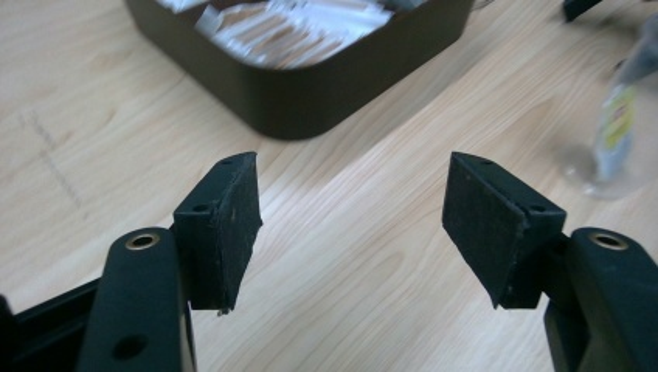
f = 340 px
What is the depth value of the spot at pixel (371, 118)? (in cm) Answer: 25.8 cm
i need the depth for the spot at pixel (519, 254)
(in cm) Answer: 7.5 cm
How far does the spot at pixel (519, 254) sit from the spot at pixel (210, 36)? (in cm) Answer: 20.9 cm
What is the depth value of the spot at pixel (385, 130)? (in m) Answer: 0.251 m
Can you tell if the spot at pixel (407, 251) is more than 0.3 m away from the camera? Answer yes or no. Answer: no
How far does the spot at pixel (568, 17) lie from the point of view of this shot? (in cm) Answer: 33.6 cm
